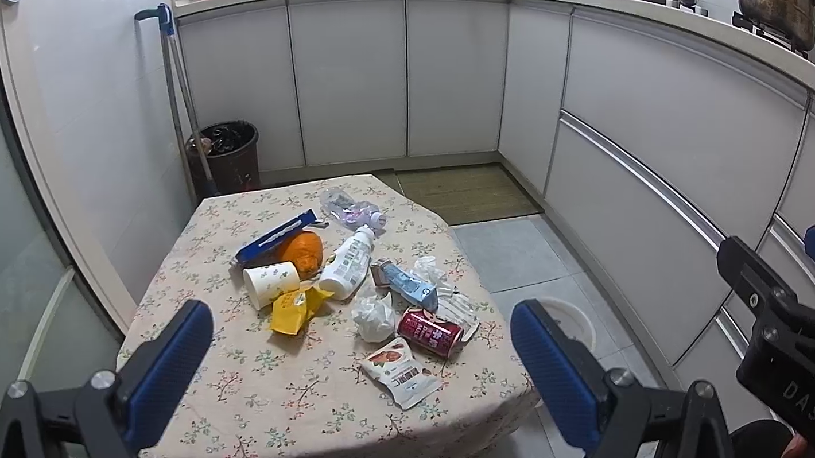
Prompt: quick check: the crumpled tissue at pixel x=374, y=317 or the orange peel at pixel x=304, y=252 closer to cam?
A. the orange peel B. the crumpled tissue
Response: B.

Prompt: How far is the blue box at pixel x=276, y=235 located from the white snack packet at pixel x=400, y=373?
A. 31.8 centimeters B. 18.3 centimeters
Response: A.

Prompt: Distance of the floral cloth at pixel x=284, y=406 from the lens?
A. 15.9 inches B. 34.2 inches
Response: A.

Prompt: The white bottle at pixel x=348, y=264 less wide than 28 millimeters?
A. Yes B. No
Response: B.

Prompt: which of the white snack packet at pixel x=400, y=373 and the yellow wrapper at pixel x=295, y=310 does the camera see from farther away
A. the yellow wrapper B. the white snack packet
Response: A.

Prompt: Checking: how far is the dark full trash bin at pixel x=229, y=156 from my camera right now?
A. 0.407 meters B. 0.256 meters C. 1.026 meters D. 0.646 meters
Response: C.

